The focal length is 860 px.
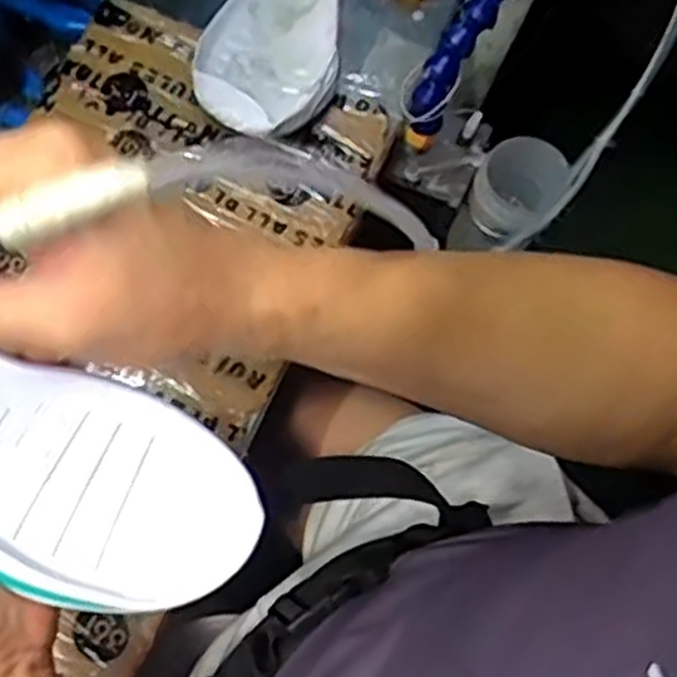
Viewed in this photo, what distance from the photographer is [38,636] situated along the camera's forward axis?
1.091ft

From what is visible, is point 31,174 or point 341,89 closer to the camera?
point 31,174

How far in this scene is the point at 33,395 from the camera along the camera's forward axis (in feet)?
1.14

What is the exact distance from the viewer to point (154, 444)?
364 millimetres

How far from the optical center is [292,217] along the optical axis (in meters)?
0.61

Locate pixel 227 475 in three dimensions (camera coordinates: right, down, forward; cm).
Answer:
(-4.9, 6.0, 36.8)

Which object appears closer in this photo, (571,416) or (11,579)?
(11,579)

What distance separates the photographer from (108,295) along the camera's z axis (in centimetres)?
26.5

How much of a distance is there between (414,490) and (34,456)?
0.19 metres

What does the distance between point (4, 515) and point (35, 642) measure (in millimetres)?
53

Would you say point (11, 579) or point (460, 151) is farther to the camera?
point (460, 151)

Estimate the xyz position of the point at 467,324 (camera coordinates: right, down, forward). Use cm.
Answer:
(4.8, -0.5, 33.6)

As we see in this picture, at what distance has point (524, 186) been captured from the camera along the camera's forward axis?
76.5 cm

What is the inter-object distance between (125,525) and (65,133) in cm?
16.8

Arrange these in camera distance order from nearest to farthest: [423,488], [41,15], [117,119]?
[423,488]
[117,119]
[41,15]

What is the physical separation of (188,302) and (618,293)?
0.18 m

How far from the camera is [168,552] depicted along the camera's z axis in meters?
0.35

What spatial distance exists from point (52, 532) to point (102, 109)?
1.227 ft

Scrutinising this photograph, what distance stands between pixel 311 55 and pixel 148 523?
39.9cm

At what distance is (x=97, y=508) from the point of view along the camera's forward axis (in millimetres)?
349

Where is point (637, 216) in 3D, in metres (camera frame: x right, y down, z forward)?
(0.378, -0.154, 1.153)

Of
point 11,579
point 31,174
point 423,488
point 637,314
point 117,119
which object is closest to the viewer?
point 31,174

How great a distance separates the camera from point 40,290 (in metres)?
0.26
